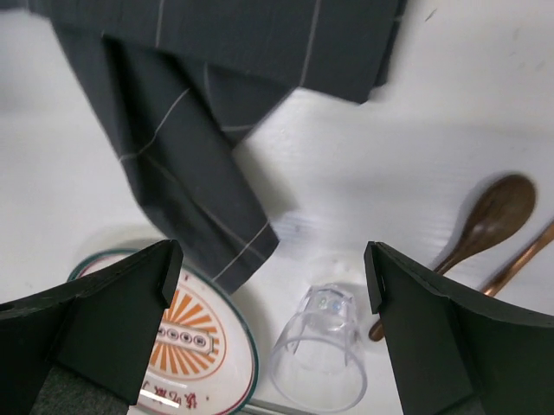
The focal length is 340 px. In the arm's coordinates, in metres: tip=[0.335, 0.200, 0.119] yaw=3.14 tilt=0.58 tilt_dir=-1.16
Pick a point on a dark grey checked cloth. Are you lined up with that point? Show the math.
Dark grey checked cloth: pixel (179, 77)
Going straight down, the gripper lands at: (314, 185)
Offset right in the picture ≈ -0.085 m
Offset up in the picture ≈ 0.072 m
Picture right, in the arm's axes = (cos(yaw), sin(yaw)) = (cos(3.14), sin(3.14)) = (-1.000, 0.002)
Picture up, in the arm's axes = (-sin(yaw), cos(yaw)) = (-0.002, -1.000)
Move = offset right * picture right + offset up * picture up = -0.085 * (-1.000, 0.002) + 0.072 * (-0.002, -1.000) = (0.085, -0.072) m
New position = tip + move = (0.335, 0.200) + (0.085, -0.072) = (0.420, 0.128) m
Length of the move = sqrt(0.085^2 + (-0.072)^2) = 0.111 m
Lined up (within 0.02 m)? 0.111 >= 0.02, so no
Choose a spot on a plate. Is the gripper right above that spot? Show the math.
Plate: pixel (202, 365)
Going straight down, the gripper lands at: (314, 185)
Offset right in the picture ≈ -0.105 m
Offset up in the picture ≈ -0.190 m
Picture right, in the arm's axes = (cos(yaw), sin(yaw)) = (cos(3.14), sin(3.14)) = (-1.000, 0.002)
Picture up, in the arm's axes = (-sin(yaw), cos(yaw)) = (-0.002, -1.000)
Move = offset right * picture right + offset up * picture up = -0.105 * (-1.000, 0.002) + (-0.190) * (-0.002, -1.000) = (0.105, 0.190) m
New position = tip + move = (0.335, 0.200) + (0.105, 0.190) = (0.440, 0.390) m
Length of the move = sqrt(0.105^2 + 0.190^2) = 0.217 m
Lined up (within 0.02 m)? 0.217 >= 0.02, so no
